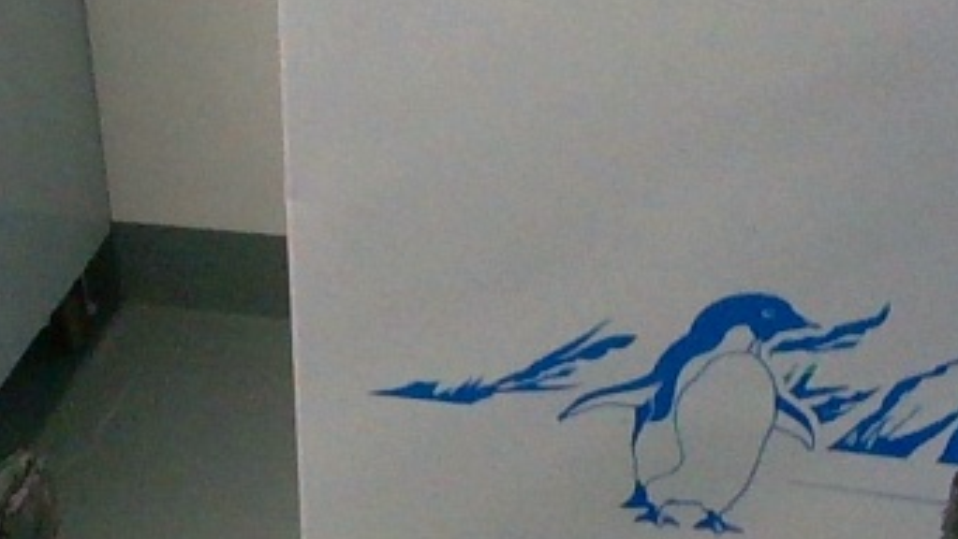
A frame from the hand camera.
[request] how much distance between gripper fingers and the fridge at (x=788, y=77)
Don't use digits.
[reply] Thirty-three centimetres.
